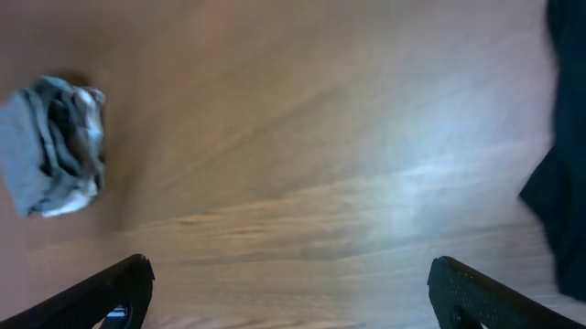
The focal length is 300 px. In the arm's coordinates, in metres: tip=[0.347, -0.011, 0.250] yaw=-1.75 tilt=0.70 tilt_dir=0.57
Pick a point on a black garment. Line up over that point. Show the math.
Black garment: pixel (554, 190)
Going straight down, the gripper lands at: (412, 209)
Gap right in the image ≈ 0.117 m
Gap up in the image ≈ 0.022 m
Image right, in the arm's axes = (cos(yaw), sin(yaw)) = (cos(-1.75), sin(-1.75)) = (-0.178, -0.984)
Image up, in the arm's axes = (-sin(yaw), cos(yaw)) = (0.984, -0.178)
Move = gap right × image right + gap up × image up = 0.117 × (-0.178, -0.984) + 0.022 × (0.984, -0.178) = (0.001, -0.119) m
Target = tip + move = (0.347, -0.011) + (0.001, -0.119) = (0.348, -0.130) m
Length of the move = √(0.001² + (-0.119)²) = 0.119 m
Lined up before the move (within 0.02 m)? 0.119 ≥ 0.02, so no
